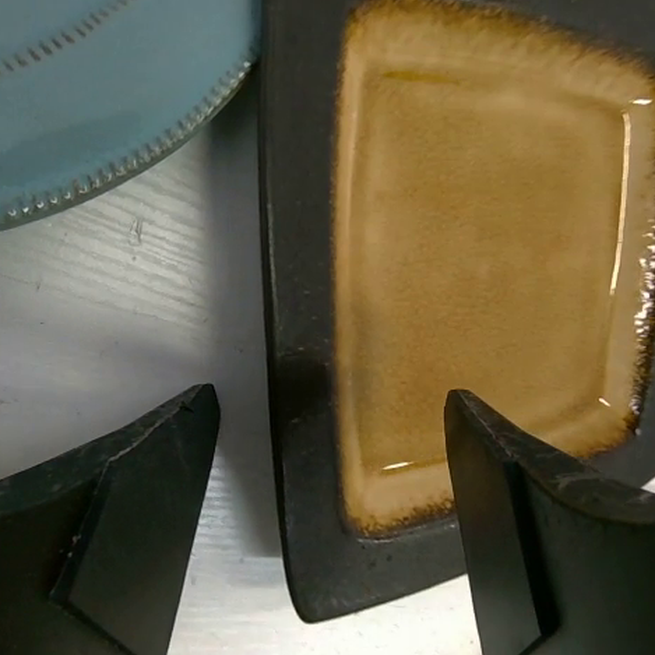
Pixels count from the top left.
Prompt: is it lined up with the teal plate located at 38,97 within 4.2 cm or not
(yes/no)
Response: No.

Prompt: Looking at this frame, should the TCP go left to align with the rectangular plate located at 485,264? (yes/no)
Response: No.

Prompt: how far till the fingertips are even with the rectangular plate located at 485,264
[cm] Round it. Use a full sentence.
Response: In the gripper's forward direction, the gap from the tips to the rectangular plate located at 485,264 measures 6 cm.

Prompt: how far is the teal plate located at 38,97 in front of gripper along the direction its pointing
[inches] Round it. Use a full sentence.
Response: Along where the gripper points, the separation between its tips and the teal plate located at 38,97 is 1 in.

